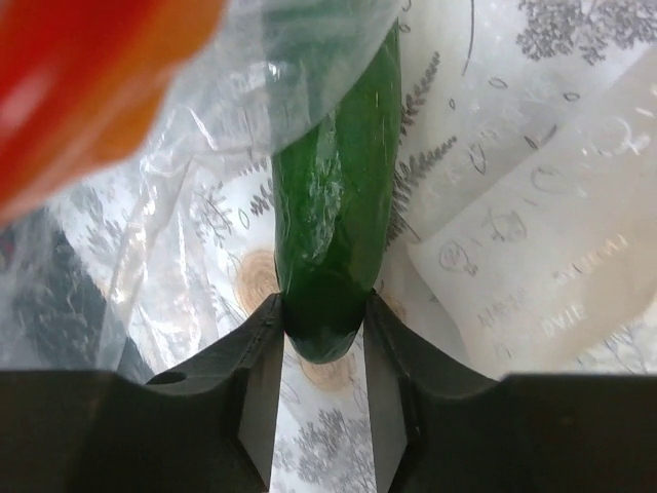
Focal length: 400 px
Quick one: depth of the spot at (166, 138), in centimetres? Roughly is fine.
I'd estimate 20 cm.

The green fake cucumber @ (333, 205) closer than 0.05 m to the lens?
No

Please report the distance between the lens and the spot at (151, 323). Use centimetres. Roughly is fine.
I'd estimate 24 cm.

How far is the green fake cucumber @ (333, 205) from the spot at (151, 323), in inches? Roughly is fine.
Roughly 7 in.

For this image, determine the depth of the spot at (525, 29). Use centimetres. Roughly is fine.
That's 12 cm.

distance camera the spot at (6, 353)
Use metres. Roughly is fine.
The camera is 0.32 m from the spot at (6, 353).

